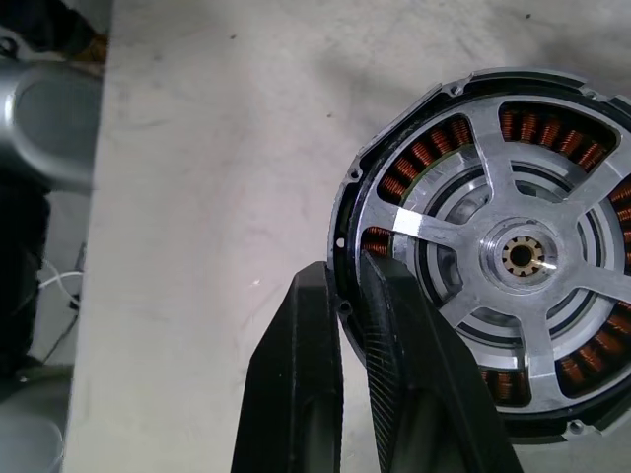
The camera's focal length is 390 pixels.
Where along the depth axis is the motor housing at (433, 153), counting from the camera? 10 cm
Depth reading at the spot at pixel (592, 105)? 9 cm
Give the depth of the spoked rotor at (524, 259) relative to the camera. 9 cm
For this image, is the spot at pixel (246, 93) less than 9 cm away from the camera? No
Estimate the camera's range to the spot at pixel (337, 73). 14 cm
farther from camera: the spot at pixel (495, 124) than the spot at pixel (290, 144)? No
Work out whether the spot at pixel (590, 413) or the spot at pixel (242, 140) is the more distant one. The spot at pixel (242, 140)
Between the spot at pixel (337, 73) and the spoked rotor at (524, 259), how far is it? 9 cm
